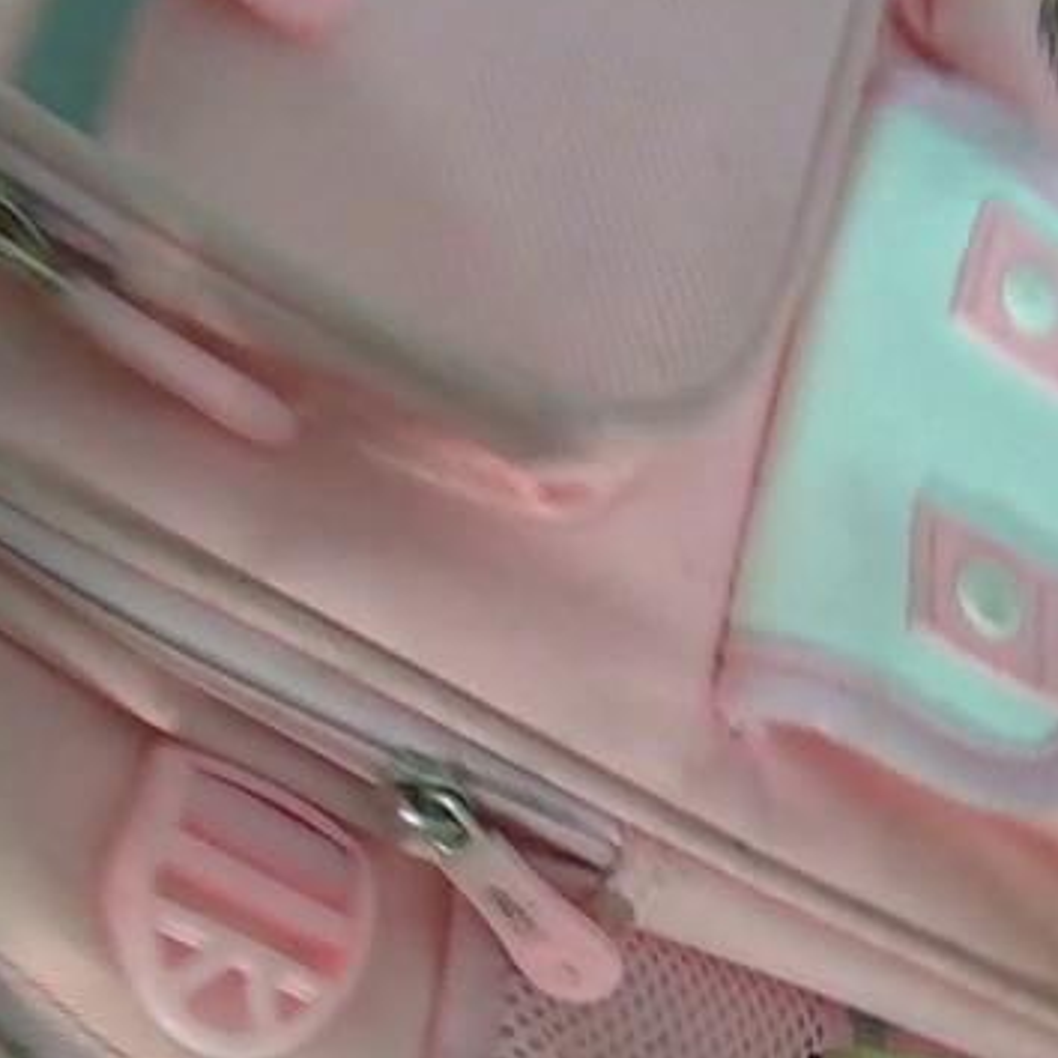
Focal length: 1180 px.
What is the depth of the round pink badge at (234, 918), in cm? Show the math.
True span ≈ 3.3 cm
Edge pixels: (108, 861), (359, 975)
Span in the image = sqrt((359 - 108)^2 + (975 - 861)^2) = 276 px
Distance from the camera = focal length * true span / span in the image = 1180 * 3.3 / 276 = 14.1 cm
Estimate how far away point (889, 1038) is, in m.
0.194
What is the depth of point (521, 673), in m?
0.153
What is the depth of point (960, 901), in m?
0.181
